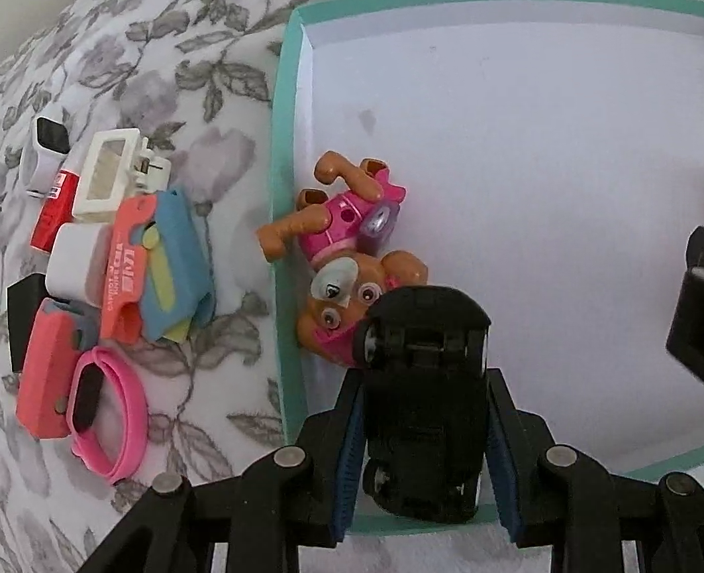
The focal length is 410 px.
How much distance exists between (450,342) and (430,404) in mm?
17

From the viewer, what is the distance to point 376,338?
10.9 centimetres

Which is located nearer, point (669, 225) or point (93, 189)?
point (669, 225)

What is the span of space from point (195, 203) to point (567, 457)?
19.3 centimetres

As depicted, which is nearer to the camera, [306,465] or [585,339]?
[306,465]

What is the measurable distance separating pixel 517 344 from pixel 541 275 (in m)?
0.029

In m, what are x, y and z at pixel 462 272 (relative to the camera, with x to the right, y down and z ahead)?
(0.043, -0.005, 0.155)

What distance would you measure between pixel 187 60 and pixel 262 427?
8.34 inches

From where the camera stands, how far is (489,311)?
0.489 feet

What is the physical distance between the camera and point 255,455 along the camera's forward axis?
0.523 ft

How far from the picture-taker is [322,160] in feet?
0.479

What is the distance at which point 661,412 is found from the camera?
0.123 metres

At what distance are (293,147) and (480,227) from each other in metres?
0.086

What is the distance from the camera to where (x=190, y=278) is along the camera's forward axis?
0.545ft

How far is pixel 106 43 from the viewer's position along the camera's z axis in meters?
0.265

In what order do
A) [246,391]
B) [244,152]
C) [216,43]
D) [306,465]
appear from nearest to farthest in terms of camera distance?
[306,465] → [246,391] → [244,152] → [216,43]

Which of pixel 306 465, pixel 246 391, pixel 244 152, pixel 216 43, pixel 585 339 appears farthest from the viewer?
pixel 216 43

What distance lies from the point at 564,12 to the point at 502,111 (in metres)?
0.085

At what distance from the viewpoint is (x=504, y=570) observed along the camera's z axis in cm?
12.5

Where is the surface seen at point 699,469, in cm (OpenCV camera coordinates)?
(14.4, 8.2, 11.3)

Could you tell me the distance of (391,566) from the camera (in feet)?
0.447

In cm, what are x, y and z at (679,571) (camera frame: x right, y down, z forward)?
(5.0, 4.8, 3.7)

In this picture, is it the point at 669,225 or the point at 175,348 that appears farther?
the point at 175,348
